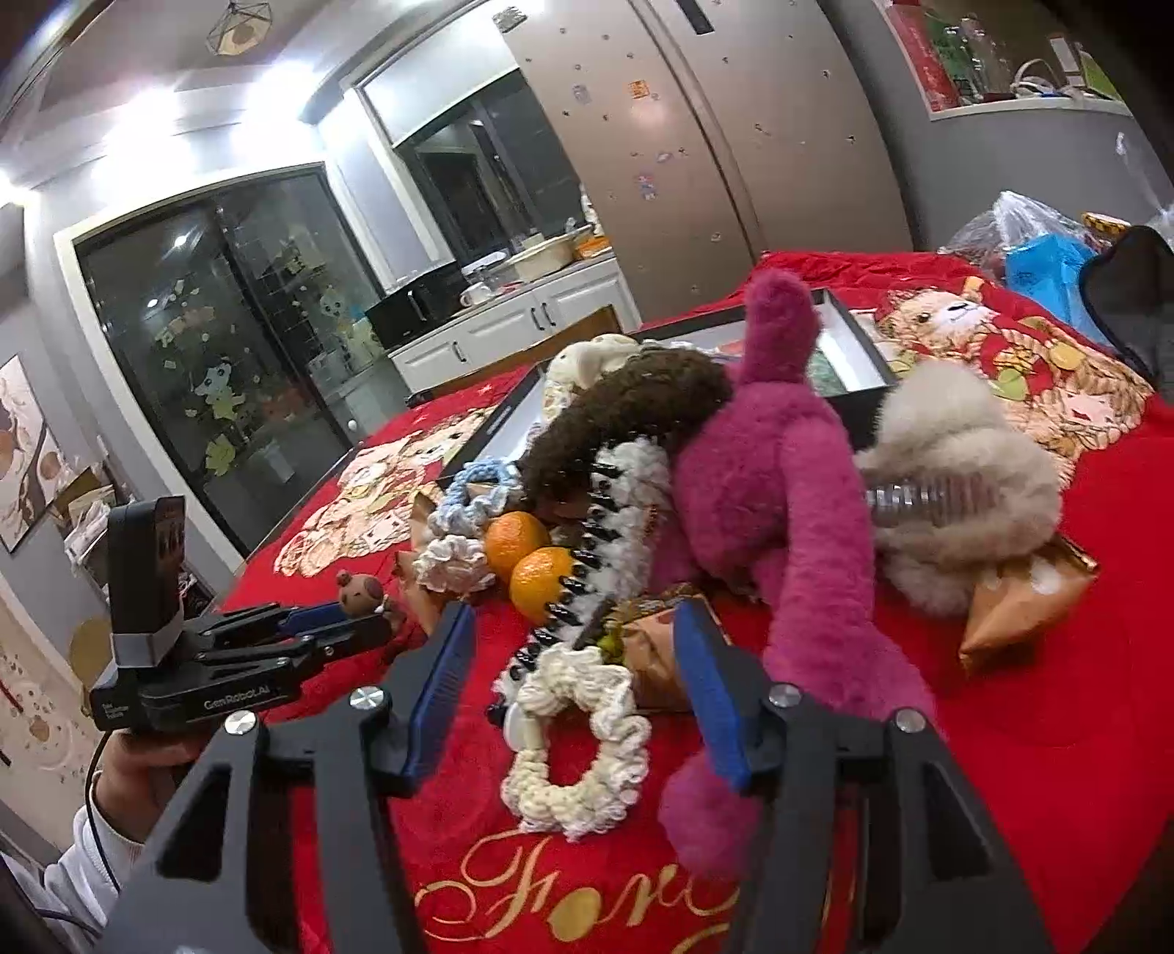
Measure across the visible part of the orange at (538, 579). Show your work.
Real span ≈ 3.5 cm
Opposite edges: (522, 613), (555, 546)
Span in the image = √((555 − 522)² + (613 − 546)²) = 75 px
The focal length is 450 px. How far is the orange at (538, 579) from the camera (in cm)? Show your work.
Distance from the camera = focal length × real span ÷ span in the image = 450 × 3.5 ÷ 75 = 21.0 cm
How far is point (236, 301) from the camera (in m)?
1.462
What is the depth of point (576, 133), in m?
0.982
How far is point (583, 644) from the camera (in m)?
0.167
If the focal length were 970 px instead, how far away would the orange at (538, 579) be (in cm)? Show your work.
Distance from the camera = focal length × real span ÷ span in the image = 970 × 3.5 ÷ 75 = 45.3 cm
